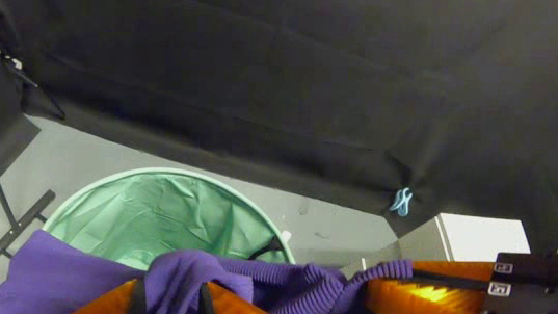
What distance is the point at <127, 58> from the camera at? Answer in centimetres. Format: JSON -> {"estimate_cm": 76.6}
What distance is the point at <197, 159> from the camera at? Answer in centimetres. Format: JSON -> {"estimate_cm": 110.4}
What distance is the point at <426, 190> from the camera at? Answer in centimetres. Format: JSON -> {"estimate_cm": 109.6}
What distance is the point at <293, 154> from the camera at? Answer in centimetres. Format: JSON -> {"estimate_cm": 112.0}
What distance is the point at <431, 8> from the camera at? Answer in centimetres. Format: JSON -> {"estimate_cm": 65.4}
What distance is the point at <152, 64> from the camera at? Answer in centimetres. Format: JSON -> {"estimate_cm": 79.2}
